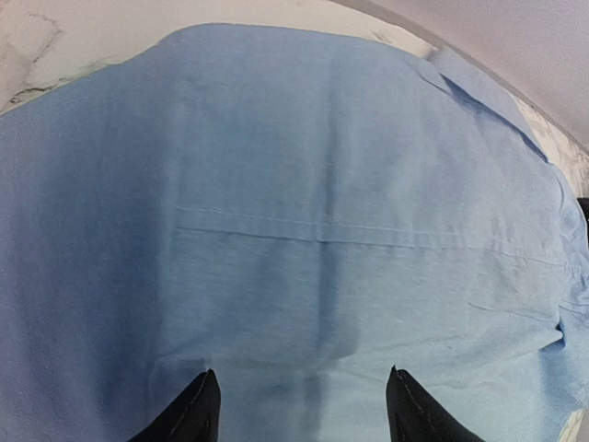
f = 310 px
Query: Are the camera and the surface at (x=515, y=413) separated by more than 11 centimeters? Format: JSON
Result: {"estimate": true}
